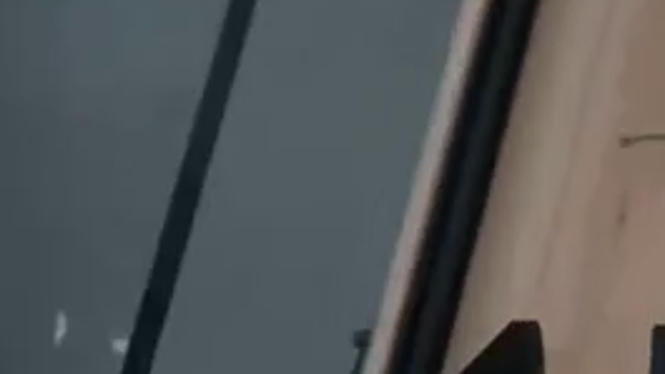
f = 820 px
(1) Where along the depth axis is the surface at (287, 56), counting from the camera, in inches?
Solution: 63.7 inches
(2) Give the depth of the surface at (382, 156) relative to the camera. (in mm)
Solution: 1444 millimetres
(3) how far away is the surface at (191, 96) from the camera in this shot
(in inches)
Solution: 68.4 inches
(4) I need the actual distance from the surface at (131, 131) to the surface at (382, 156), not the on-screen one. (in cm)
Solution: 61.5 centimetres
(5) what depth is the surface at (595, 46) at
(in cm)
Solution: 36.5 centimetres
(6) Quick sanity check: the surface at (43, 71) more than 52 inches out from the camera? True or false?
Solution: True
